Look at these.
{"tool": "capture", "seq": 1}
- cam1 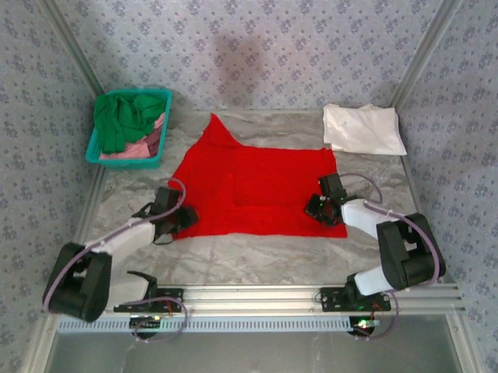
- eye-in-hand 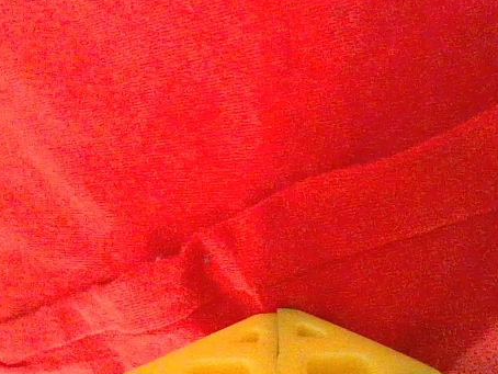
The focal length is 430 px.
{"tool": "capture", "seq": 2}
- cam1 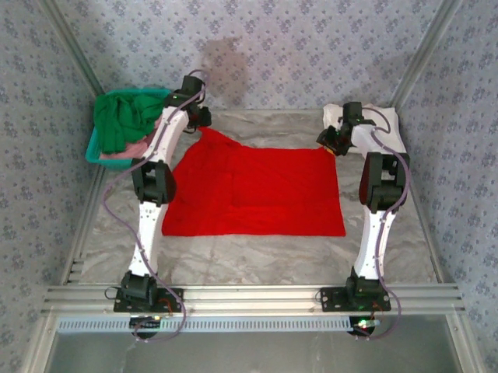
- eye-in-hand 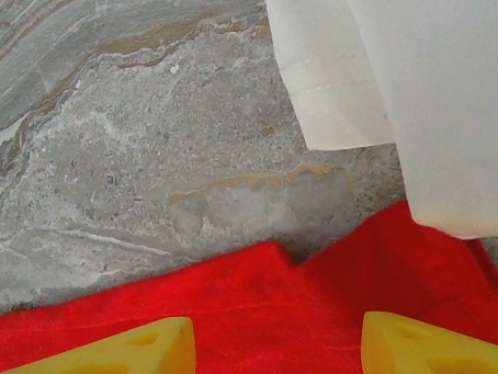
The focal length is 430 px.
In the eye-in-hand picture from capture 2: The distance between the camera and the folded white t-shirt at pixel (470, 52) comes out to 3.3 inches.
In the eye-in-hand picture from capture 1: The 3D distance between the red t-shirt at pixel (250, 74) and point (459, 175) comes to 1.8 inches.
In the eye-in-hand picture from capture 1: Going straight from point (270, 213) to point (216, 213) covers 0.5 inches.
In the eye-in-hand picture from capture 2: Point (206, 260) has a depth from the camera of 6.1 inches.
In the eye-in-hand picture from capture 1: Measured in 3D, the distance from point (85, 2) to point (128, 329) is 3.1 inches.
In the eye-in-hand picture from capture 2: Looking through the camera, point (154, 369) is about 2.8 inches away.
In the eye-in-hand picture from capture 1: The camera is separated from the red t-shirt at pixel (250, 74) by 3.3 inches.
